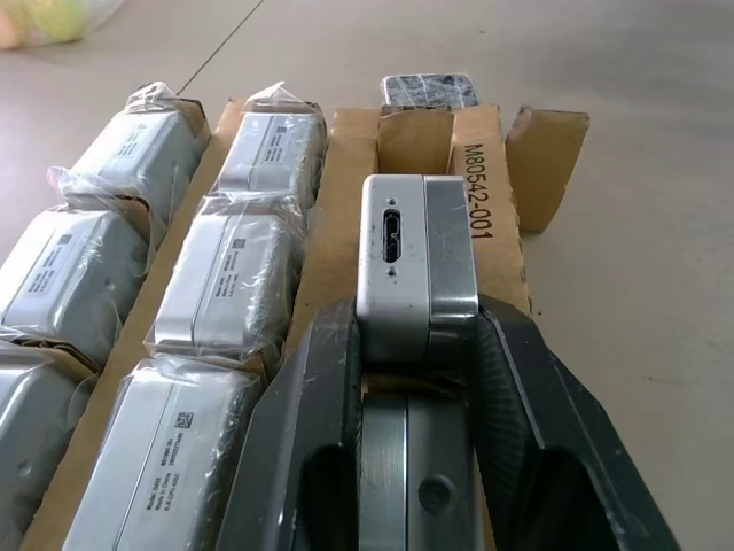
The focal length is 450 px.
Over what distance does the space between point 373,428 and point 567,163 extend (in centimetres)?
11.5

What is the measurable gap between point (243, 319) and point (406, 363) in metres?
0.04

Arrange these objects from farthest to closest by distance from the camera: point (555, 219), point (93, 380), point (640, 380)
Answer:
1. point (555, 219)
2. point (640, 380)
3. point (93, 380)

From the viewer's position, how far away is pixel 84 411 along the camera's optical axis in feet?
0.34

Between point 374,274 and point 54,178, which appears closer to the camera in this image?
point 374,274

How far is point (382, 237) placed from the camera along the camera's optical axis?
0.292ft

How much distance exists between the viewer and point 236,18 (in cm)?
28.8

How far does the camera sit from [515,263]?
0.12 metres

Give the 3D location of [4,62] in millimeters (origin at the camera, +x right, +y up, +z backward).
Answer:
(-210, 127, -259)

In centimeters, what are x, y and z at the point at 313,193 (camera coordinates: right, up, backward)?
(-1.6, 2.6, -13.8)

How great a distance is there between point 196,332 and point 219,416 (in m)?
0.02

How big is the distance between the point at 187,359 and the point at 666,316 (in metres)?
0.15

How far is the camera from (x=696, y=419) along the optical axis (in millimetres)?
130

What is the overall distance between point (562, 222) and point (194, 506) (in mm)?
161

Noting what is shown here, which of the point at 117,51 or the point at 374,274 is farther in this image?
the point at 117,51

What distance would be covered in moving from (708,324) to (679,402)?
3.4 cm

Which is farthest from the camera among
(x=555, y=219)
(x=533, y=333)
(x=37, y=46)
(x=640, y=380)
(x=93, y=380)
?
(x=37, y=46)

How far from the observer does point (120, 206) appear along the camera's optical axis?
0.12m

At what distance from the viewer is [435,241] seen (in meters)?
0.09

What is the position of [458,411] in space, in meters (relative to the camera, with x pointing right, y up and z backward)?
(0.018, -0.025, -0.087)

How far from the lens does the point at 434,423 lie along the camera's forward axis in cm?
8.5

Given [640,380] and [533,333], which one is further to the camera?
[640,380]

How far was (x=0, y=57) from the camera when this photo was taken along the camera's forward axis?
26.2 cm
